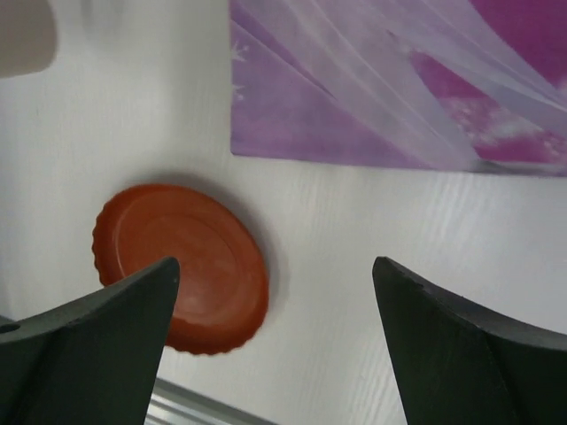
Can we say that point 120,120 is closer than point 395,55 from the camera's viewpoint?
No

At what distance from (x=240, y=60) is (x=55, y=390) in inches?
8.57

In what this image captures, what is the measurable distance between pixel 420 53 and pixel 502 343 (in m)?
0.187

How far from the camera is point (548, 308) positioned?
0.238 meters

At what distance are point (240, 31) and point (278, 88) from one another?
44 mm

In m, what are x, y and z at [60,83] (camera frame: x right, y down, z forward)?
(-0.182, -0.108, 0.280)

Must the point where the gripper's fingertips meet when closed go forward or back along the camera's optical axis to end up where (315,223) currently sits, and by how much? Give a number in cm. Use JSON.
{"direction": "forward", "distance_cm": 11.5}

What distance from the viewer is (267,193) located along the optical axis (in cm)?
26.5

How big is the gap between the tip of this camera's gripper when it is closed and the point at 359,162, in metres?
0.117

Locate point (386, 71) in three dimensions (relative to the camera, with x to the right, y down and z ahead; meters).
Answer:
(0.063, -0.088, 0.211)

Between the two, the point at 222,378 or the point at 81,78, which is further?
the point at 222,378

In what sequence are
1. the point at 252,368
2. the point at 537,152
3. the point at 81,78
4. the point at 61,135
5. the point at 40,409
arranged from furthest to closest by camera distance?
the point at 252,368 → the point at 61,135 → the point at 81,78 → the point at 537,152 → the point at 40,409

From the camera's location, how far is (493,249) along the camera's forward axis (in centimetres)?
23.4

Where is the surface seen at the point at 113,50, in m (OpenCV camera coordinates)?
(-0.127, -0.123, 0.257)

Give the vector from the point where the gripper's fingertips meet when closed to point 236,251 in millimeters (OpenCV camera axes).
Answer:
(-35, 10, 141)

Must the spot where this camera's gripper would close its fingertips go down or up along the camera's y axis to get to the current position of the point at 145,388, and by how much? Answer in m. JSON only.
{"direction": "down", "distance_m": 0.037}

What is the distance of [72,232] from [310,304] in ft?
0.793

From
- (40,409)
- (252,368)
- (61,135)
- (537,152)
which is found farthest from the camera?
(252,368)

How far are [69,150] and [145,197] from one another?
8.5cm

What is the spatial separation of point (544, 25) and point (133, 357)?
24.8cm

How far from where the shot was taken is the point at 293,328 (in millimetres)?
307

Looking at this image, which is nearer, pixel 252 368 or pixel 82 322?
pixel 82 322

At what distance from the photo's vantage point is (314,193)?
10.02 inches

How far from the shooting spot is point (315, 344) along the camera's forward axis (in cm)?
30.8

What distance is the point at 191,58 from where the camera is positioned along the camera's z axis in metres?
0.243

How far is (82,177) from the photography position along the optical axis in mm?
309

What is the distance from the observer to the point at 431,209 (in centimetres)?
23.5
